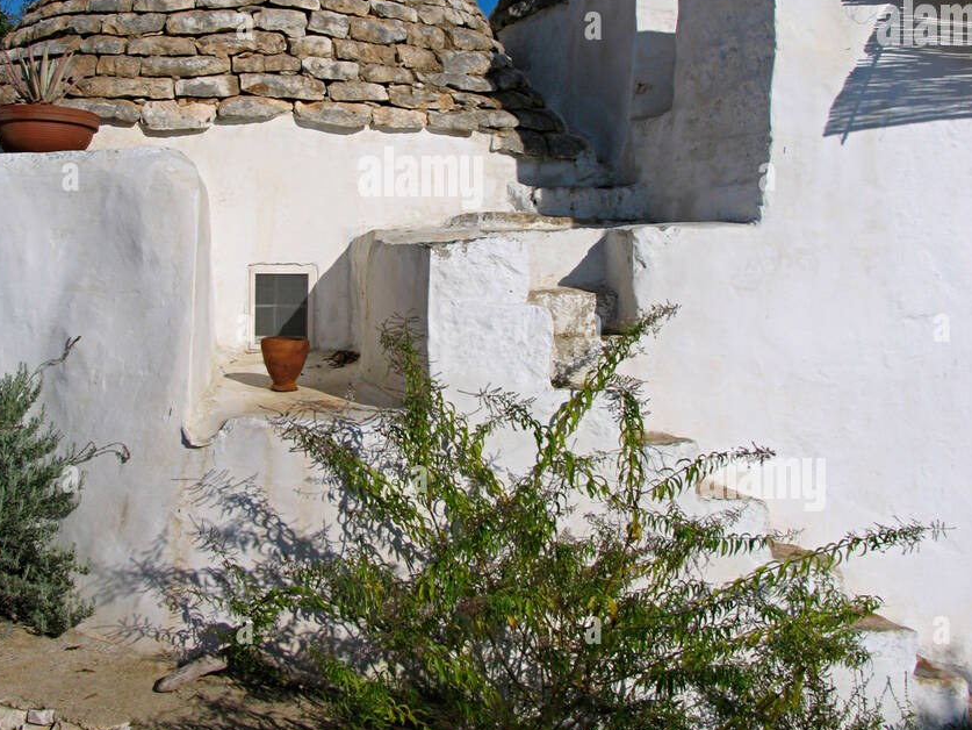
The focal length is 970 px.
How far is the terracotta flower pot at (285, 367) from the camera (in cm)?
548.0
